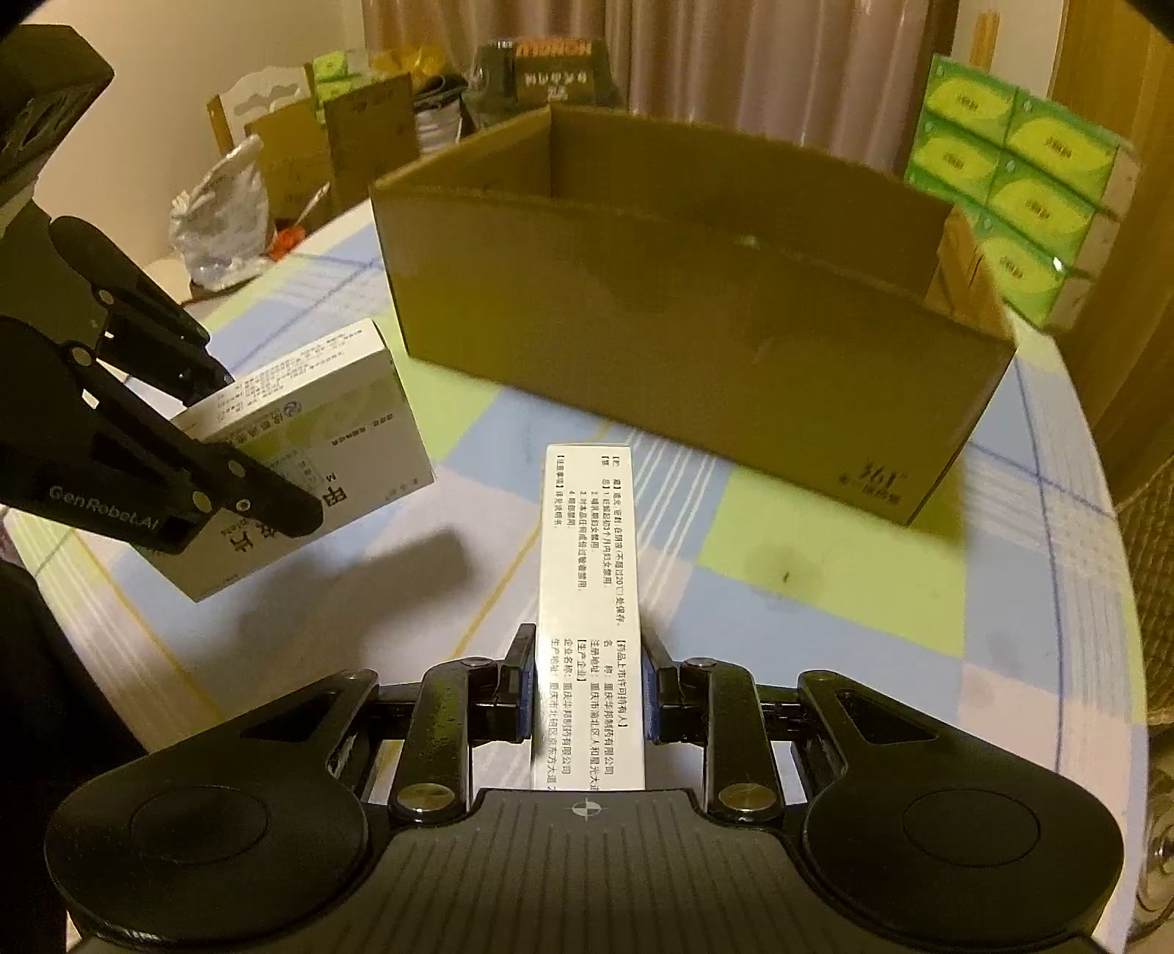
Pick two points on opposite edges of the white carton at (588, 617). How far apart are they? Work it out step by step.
True span ≈ 2.3 cm
Edge pixels: (538, 617), (638, 617)
Span in the image = 638 - 538 = 100 px
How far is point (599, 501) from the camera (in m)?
0.140
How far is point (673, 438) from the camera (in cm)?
29.5
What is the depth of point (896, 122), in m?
0.990
